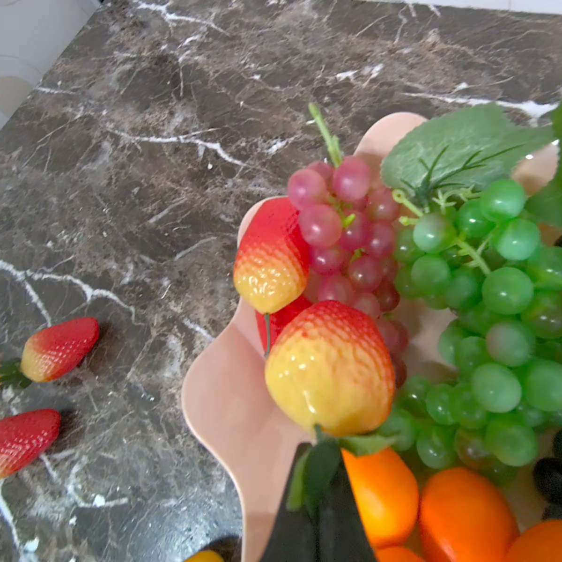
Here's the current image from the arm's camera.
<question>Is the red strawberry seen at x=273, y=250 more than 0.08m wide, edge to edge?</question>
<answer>no</answer>
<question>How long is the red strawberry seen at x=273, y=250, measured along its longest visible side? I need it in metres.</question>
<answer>0.06</answer>
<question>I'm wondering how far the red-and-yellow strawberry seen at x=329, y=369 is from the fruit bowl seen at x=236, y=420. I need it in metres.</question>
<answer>0.10</answer>
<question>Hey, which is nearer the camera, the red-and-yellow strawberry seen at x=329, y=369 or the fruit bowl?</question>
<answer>red-and-yellow strawberry</answer>
